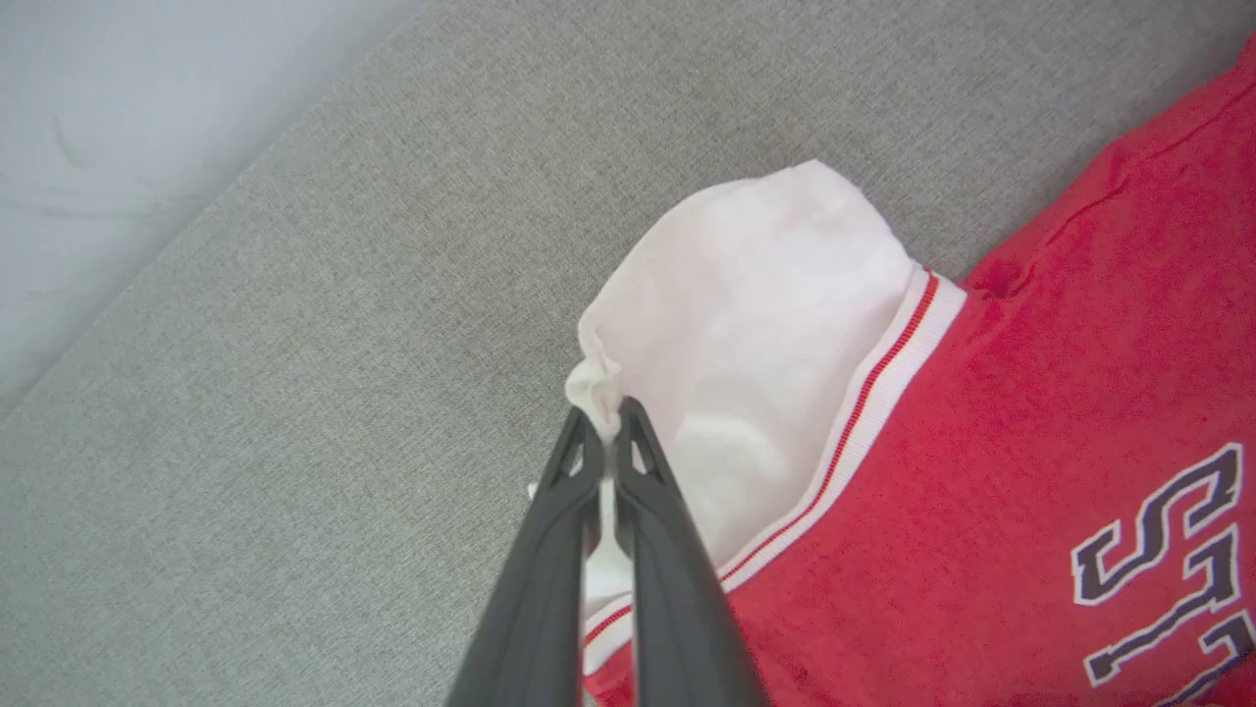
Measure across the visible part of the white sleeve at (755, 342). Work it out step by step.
Actual size ≈ 8.5 cm
Edges: (654, 227), (830, 426)
Size in pixels = √((830 - 654)² + (426 - 227)²) = 266 px
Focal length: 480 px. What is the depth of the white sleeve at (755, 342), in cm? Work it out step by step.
Depth = focal length · actual size / size in pixels = 480 · 8.5 / 266 = 15.3 cm
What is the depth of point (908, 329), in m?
0.148
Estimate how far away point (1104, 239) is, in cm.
15.1
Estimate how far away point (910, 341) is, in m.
0.148
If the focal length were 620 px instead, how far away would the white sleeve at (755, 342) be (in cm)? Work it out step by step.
Depth = focal length · actual size / size in pixels = 620 · 8.5 / 266 = 19.8 cm
